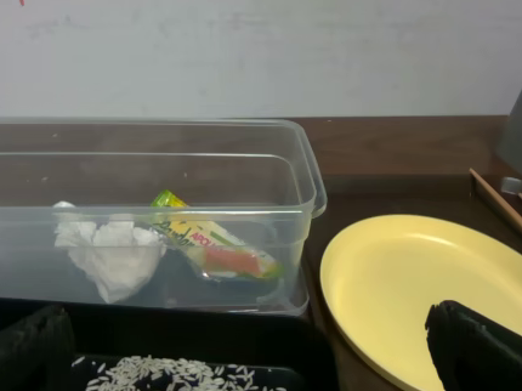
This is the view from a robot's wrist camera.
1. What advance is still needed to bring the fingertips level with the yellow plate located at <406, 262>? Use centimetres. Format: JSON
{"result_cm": 20.9}
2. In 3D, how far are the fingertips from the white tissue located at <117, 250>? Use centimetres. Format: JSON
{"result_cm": 18.3}
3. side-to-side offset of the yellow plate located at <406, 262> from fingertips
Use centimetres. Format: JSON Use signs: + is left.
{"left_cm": -13.9}
